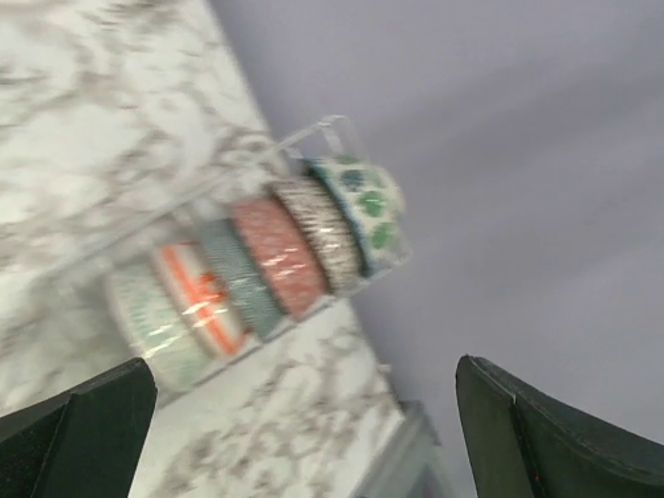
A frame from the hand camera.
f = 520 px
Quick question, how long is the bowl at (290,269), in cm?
9.9 cm.
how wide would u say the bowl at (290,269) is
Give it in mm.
42 mm.
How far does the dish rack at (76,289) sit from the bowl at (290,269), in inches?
8.3 in.
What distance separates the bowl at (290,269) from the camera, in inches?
15.9 in.
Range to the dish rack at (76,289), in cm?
47.0 cm.
